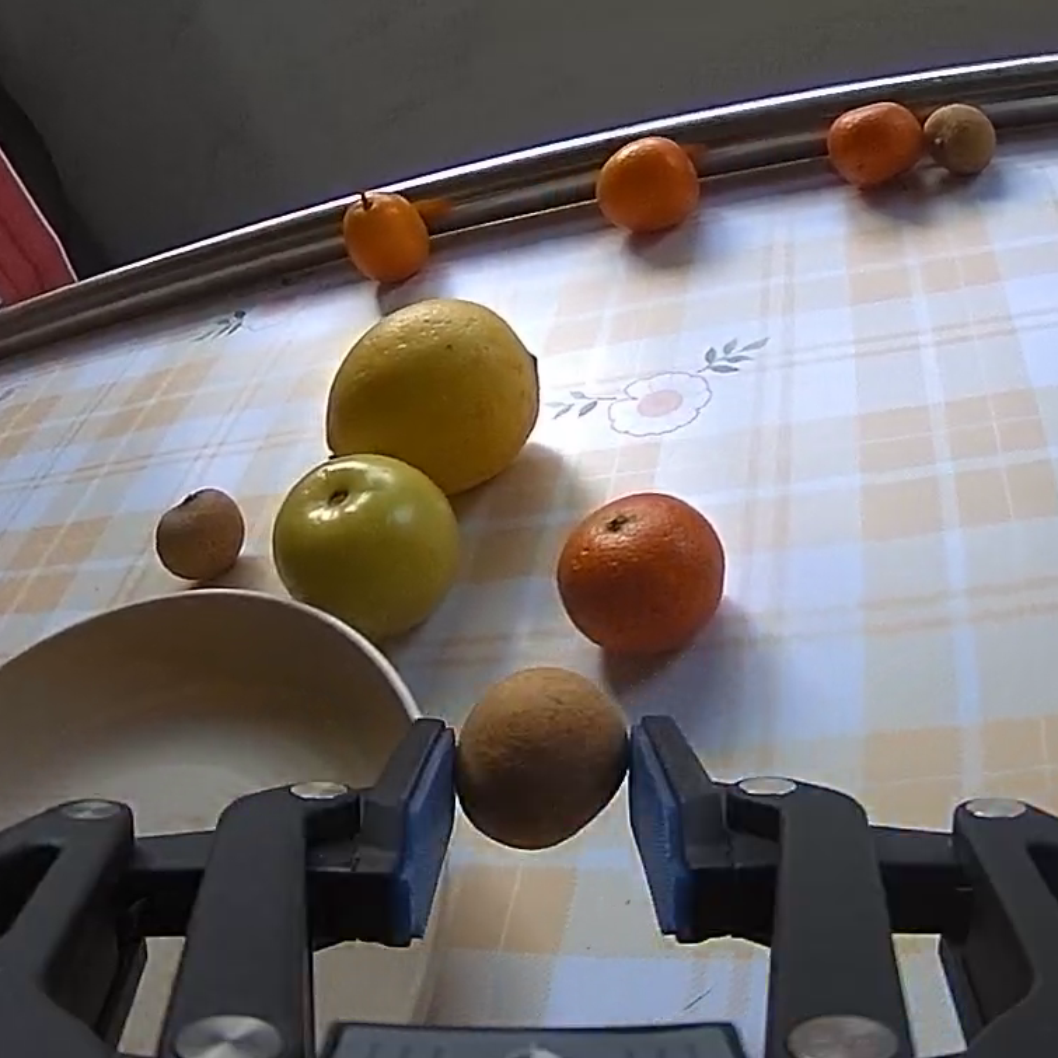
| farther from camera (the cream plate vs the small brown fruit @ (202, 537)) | small brown fruit |
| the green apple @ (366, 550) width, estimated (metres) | 0.045 |
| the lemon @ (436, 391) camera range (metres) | 0.272 |
